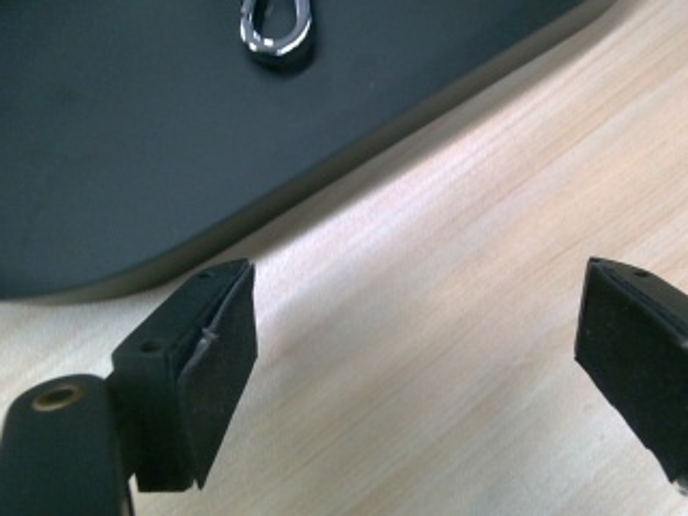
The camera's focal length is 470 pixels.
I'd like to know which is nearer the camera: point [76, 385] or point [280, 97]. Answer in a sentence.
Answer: Between point [76, 385] and point [280, 97], the lens is nearest to point [76, 385].
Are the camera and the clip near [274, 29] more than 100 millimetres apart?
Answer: Yes.
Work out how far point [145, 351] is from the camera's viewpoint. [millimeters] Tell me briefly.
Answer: The distance from the camera to point [145, 351] is 68 millimetres.
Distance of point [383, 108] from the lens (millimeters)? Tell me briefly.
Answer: The depth at point [383, 108] is 148 millimetres.
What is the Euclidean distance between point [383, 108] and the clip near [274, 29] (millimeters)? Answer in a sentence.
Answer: Taking depth into account, point [383, 108] and the clip near [274, 29] are 43 millimetres apart.
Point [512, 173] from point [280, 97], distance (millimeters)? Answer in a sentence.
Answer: Taking depth into account, point [512, 173] and point [280, 97] are 78 millimetres apart.
